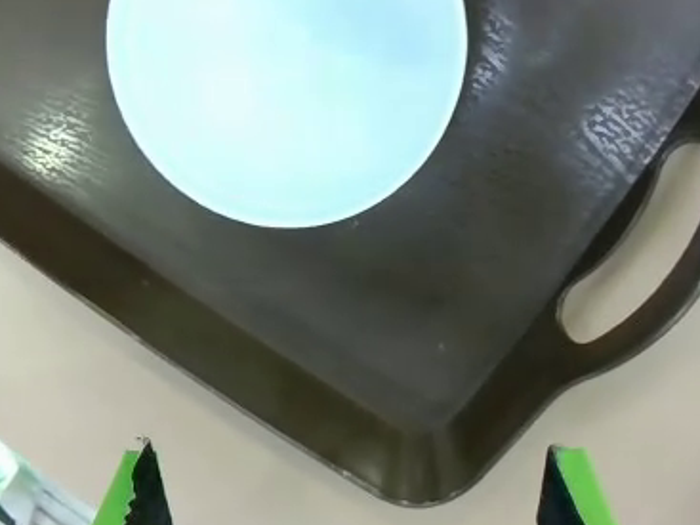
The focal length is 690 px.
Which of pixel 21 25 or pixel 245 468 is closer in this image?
pixel 21 25

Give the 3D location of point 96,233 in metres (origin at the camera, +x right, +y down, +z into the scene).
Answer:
(-0.115, -0.013, 0.301)

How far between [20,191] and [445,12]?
0.219m

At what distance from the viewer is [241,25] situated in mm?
203

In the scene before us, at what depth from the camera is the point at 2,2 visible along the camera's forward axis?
0.276 meters

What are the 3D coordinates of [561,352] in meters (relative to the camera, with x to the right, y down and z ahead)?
(0.079, 0.033, 0.247)

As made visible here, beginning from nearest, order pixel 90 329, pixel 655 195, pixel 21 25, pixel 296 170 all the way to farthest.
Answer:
pixel 296 170 < pixel 655 195 < pixel 21 25 < pixel 90 329

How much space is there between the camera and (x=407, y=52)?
192 mm

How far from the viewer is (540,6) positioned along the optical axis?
224 millimetres

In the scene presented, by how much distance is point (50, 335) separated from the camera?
13.28 inches

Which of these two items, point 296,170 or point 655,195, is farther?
point 655,195

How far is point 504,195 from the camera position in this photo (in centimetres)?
24.9

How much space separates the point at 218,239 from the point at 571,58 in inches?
6.21

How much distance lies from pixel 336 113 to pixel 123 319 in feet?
0.463

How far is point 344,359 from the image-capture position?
0.290 m

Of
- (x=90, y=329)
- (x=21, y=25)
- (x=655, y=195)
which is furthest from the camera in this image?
(x=90, y=329)

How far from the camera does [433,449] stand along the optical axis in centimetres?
28.7

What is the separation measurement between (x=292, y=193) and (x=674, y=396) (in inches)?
6.91

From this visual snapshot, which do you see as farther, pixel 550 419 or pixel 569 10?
pixel 550 419

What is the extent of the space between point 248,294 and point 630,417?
6.67 inches

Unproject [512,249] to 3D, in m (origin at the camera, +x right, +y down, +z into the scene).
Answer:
(0.061, -0.005, 0.256)

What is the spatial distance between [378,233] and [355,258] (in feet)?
0.047

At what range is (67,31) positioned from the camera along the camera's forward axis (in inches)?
10.72
